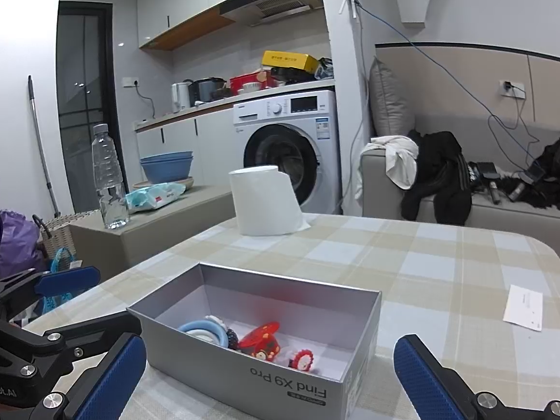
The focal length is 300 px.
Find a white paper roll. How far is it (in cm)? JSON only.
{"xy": [266, 205], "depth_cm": 53.7}
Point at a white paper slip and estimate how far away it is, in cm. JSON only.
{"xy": [524, 303], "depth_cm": 25.0}
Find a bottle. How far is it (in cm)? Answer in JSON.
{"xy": [108, 181], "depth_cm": 53.5}
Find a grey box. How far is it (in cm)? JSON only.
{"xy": [334, 320], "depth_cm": 24.0}
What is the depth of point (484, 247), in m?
0.40
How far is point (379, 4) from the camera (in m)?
1.27
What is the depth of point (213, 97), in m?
1.75
